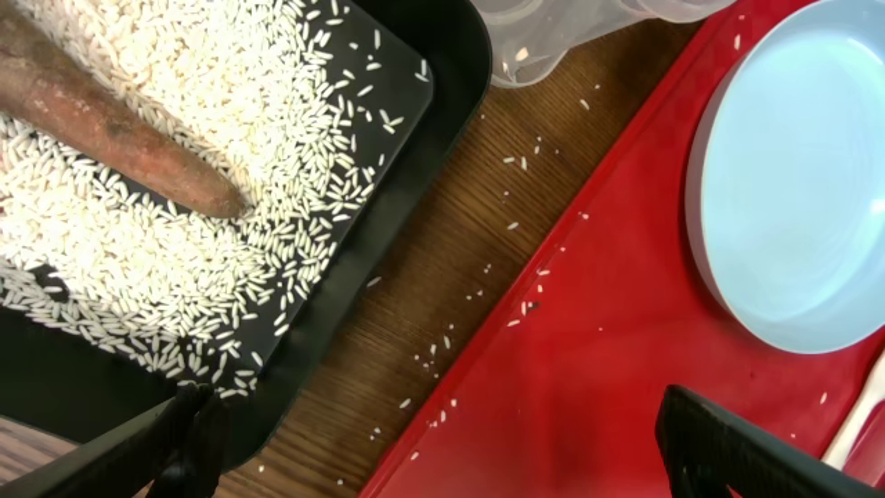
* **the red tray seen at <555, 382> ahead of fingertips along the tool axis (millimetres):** 104
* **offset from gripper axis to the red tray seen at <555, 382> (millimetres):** right 57; down 88
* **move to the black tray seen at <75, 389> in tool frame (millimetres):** left 127; down 39; forward 46
